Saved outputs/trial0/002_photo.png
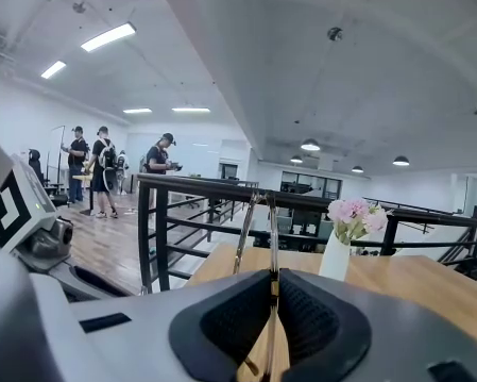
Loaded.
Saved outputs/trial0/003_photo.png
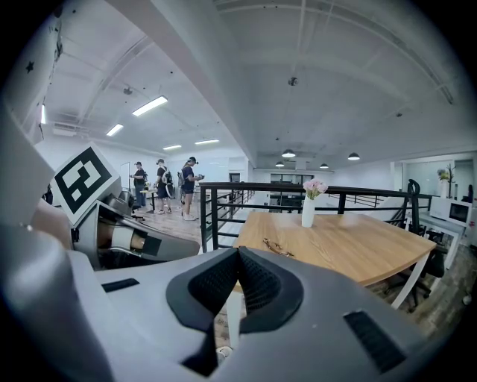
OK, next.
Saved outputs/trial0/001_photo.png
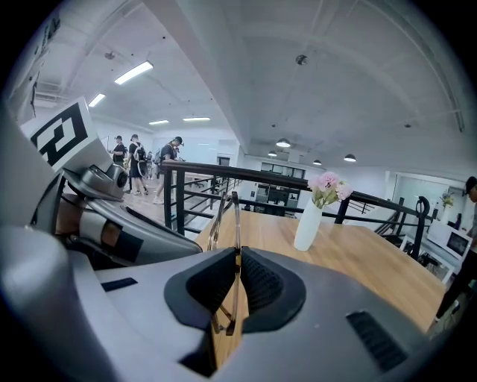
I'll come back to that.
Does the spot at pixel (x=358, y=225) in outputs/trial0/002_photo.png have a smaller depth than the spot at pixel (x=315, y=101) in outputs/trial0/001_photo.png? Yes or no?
Yes.
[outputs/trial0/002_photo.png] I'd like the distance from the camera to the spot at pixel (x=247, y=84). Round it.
Around 2.3 m.
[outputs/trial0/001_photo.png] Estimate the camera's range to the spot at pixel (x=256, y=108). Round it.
Around 3.1 m.
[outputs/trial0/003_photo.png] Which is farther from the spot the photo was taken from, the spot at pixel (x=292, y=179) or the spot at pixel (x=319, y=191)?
The spot at pixel (x=292, y=179).
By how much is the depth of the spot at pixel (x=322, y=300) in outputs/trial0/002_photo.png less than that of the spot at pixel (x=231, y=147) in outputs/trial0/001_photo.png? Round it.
4.7 m.
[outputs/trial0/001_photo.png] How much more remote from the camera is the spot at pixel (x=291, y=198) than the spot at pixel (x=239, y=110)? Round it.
Around 4.0 m.
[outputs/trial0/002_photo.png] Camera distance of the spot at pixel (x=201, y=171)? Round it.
Around 5.1 m.
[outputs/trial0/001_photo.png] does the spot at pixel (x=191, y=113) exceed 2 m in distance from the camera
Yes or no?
Yes.
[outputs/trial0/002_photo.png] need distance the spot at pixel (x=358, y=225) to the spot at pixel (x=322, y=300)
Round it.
Around 0.3 m.
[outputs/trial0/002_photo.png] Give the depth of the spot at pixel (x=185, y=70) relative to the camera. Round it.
Around 3.4 m.
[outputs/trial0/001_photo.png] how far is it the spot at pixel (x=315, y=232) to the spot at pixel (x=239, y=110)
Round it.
Around 2.9 m.
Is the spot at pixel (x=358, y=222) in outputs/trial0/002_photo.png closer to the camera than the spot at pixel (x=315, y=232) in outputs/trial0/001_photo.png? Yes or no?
Yes.
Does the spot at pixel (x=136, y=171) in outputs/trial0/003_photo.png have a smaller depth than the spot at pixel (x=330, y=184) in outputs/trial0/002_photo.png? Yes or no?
Yes.
